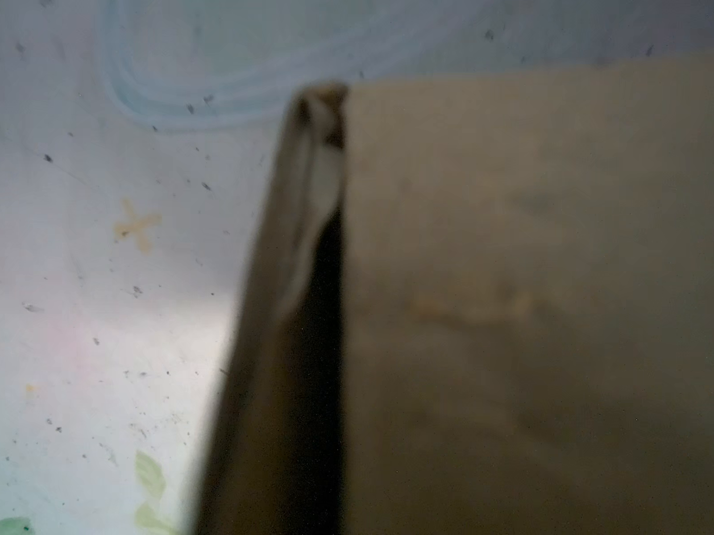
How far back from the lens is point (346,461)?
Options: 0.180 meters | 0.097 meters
0.097 meters
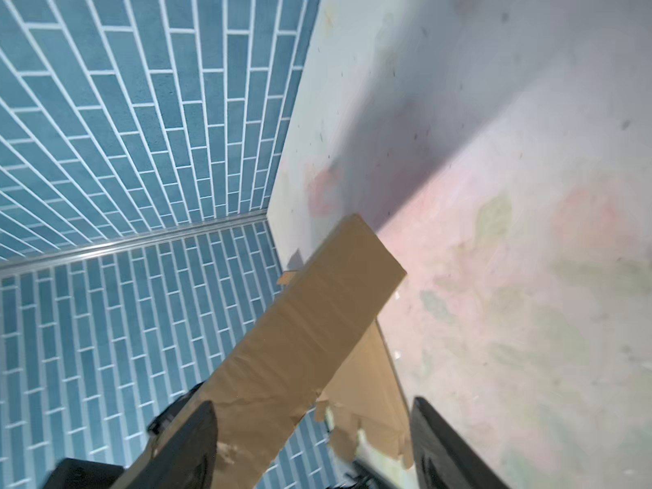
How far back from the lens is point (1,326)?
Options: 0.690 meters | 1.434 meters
0.690 meters
